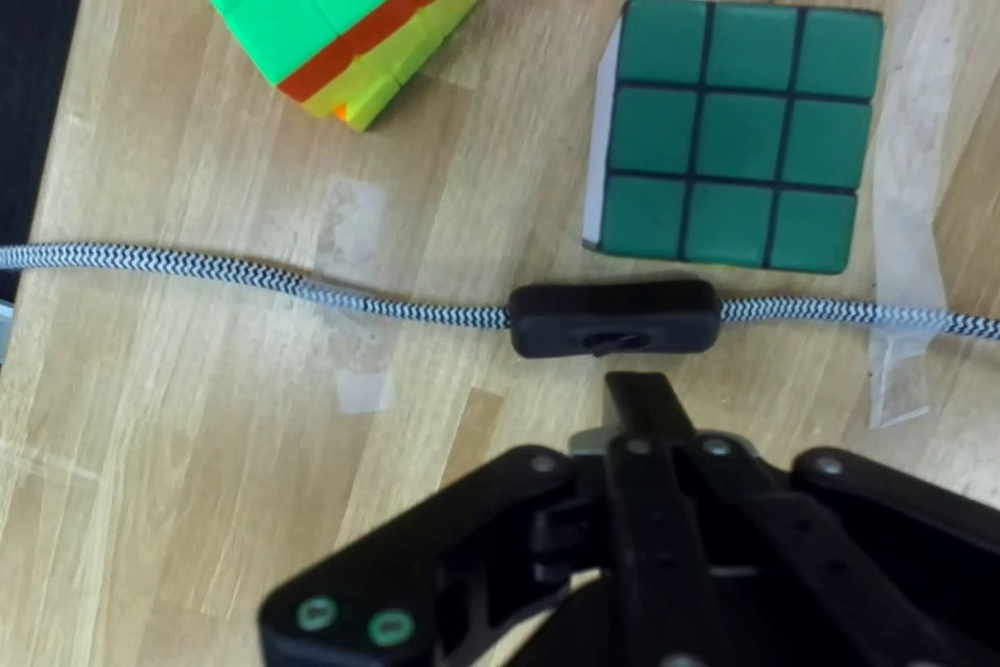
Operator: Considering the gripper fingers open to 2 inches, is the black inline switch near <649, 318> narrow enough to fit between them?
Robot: yes
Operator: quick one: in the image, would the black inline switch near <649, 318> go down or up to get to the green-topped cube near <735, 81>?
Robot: up
